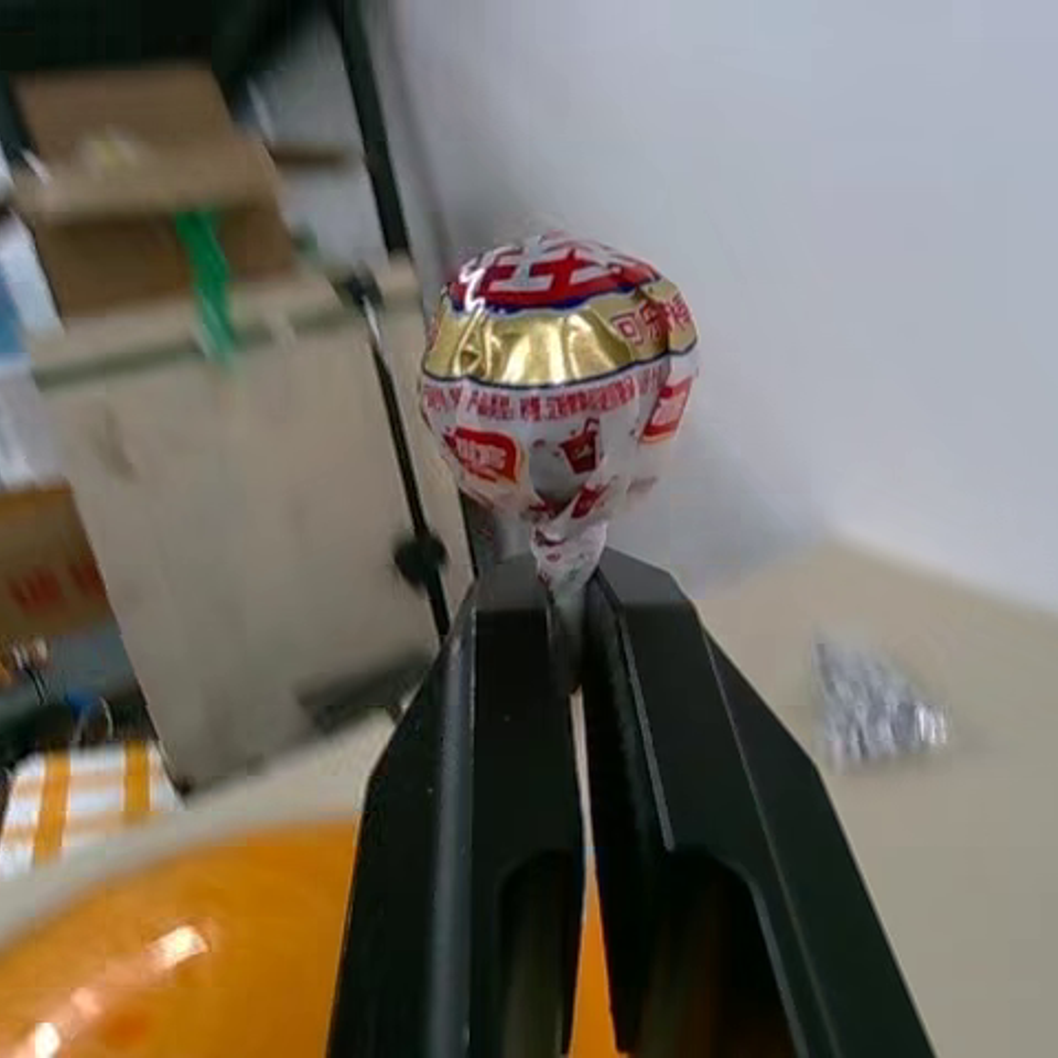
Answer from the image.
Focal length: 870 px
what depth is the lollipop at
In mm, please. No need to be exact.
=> ~74 mm
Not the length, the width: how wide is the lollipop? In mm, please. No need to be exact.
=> ~26 mm
